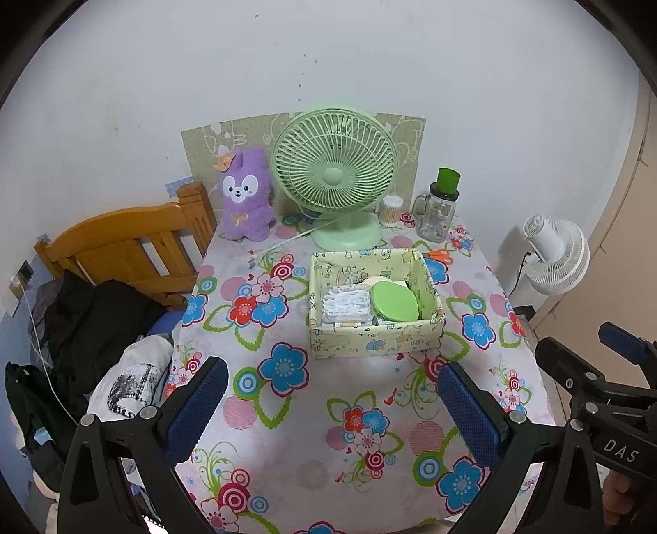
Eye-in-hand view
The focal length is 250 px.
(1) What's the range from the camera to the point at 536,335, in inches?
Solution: 46.4
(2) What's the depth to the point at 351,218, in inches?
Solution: 23.8
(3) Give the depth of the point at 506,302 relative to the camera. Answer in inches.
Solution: 18.8
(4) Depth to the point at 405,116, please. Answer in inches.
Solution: 19.0
